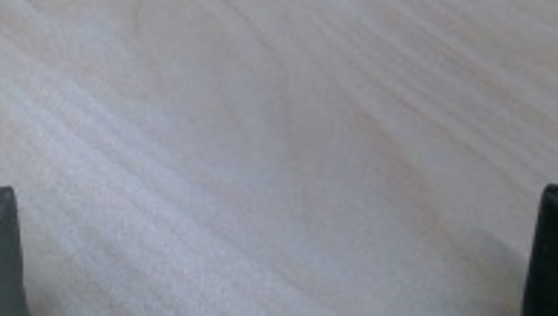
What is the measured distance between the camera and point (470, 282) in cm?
10.7

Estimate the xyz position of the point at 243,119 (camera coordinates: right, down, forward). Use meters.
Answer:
(-0.007, -0.007, 0.120)

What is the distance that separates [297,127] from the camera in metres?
0.12

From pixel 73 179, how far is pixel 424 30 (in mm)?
78

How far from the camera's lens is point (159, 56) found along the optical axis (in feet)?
0.42

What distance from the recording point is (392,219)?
11.2cm

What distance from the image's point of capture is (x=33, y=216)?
0.11 meters

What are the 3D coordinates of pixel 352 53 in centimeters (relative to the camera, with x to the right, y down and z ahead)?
(1.5, -2.1, 13.0)

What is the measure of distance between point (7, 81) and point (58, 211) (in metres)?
0.03

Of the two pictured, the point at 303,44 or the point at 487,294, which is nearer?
the point at 487,294

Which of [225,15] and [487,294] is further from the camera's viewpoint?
[225,15]

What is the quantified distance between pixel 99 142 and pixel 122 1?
36 mm

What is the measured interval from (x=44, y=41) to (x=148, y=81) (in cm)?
2.5

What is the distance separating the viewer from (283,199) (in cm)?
11.2

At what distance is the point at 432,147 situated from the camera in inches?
4.72

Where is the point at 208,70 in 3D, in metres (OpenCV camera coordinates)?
(-0.014, -0.018, 0.126)

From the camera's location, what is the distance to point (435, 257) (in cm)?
10.9

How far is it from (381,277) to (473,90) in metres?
0.04

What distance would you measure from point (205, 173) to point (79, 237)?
2.5 cm

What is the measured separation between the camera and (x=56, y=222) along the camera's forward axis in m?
0.11
